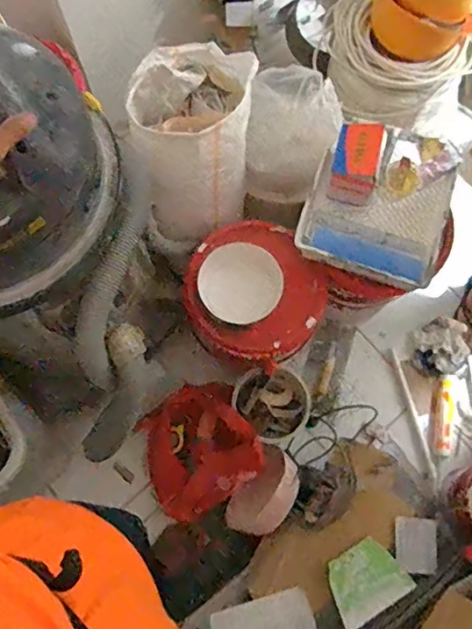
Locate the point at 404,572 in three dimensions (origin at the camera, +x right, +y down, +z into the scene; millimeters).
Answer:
(344, 525, 1076)

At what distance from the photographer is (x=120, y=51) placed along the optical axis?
1469 mm

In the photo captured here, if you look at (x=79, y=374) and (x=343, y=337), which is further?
(x=343, y=337)

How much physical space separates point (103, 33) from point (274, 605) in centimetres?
149.9

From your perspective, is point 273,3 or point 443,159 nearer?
point 443,159

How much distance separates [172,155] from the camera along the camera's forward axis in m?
0.97

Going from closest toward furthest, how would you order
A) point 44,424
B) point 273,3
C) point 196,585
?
point 44,424 < point 196,585 < point 273,3

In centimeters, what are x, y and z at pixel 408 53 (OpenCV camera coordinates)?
(40.0, -60.7, 116.4)

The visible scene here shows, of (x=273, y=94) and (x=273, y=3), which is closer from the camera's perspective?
(x=273, y=94)

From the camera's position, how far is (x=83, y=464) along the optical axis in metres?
1.31

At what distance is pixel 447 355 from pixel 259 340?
580 millimetres

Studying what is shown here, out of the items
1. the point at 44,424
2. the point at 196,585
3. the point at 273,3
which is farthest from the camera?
the point at 273,3

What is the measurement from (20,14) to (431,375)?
131.6 cm

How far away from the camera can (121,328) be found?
0.87 meters

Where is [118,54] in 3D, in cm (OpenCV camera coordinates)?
(-34.3, -75.7, 147.8)

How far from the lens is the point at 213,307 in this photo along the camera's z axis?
1.07 metres

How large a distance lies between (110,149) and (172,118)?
26.0 cm

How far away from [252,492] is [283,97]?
88.8 cm

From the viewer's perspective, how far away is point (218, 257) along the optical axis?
107.6 cm

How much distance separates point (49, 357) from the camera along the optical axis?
1.04 m

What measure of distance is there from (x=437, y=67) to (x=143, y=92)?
679mm

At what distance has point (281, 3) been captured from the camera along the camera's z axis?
1.36 m

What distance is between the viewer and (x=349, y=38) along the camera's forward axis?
122.4 centimetres
